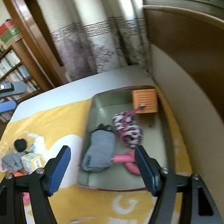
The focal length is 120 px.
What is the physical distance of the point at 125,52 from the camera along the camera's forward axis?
1.448 ft

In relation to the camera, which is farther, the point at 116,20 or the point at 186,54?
the point at 116,20

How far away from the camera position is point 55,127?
35.5cm

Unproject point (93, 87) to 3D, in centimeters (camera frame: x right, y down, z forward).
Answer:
(-7.3, -9.8, 45.2)

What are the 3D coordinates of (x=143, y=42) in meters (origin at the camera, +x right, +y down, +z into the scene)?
(0.096, -0.201, 0.285)

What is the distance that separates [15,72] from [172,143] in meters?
1.74

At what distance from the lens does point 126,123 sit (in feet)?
0.83

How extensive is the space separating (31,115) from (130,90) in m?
0.45

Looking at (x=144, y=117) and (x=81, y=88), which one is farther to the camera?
(x=81, y=88)

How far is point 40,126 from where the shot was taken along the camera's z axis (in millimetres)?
377

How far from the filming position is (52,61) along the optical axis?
51.12 inches

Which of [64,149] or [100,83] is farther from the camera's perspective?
[100,83]

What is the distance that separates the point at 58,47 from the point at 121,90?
38.2 centimetres

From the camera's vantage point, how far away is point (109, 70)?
0.50 m

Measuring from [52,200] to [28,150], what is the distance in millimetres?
213

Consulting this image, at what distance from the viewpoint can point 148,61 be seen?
34.1cm

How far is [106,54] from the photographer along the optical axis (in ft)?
1.36
